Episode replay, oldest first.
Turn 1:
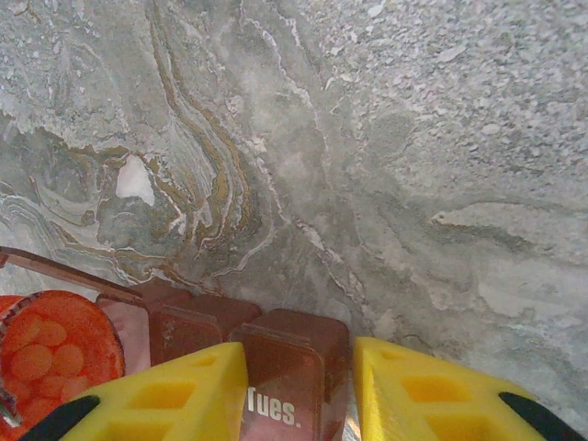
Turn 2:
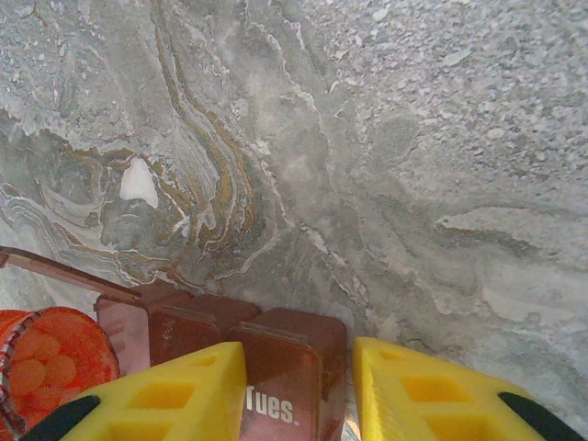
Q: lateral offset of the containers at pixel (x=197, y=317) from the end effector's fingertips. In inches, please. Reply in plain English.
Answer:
About 1.1 inches left.
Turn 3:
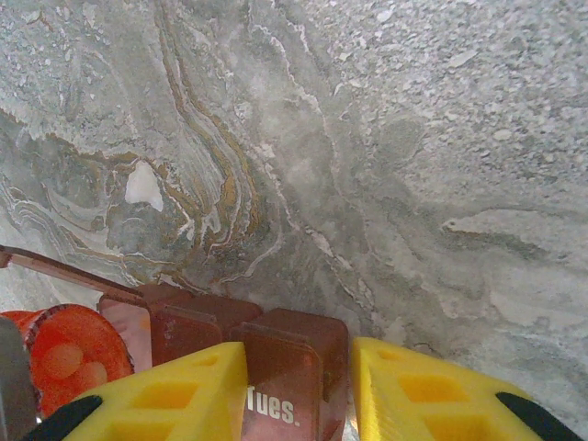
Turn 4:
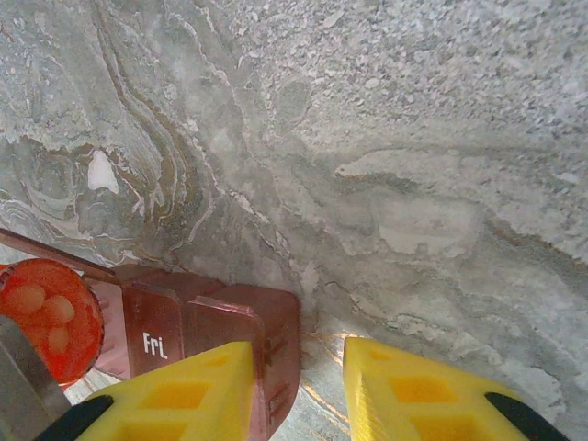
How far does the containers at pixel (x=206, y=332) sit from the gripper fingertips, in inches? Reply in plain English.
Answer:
Looks like 1.2 inches.
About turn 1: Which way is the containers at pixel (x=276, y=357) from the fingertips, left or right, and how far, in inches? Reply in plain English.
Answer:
Just about 0.2 inches left.
